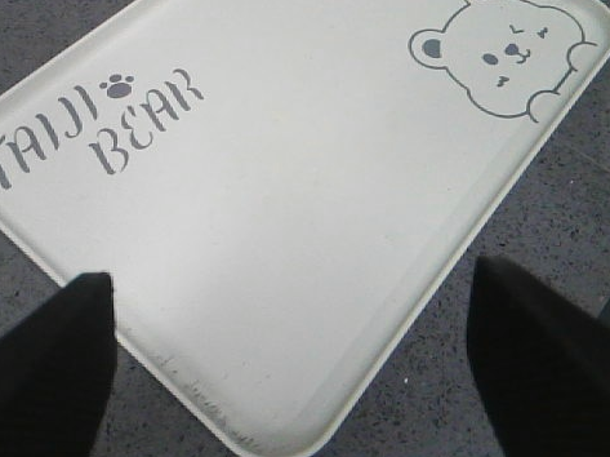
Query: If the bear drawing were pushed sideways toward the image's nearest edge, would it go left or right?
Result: right
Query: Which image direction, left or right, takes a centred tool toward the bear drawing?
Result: right
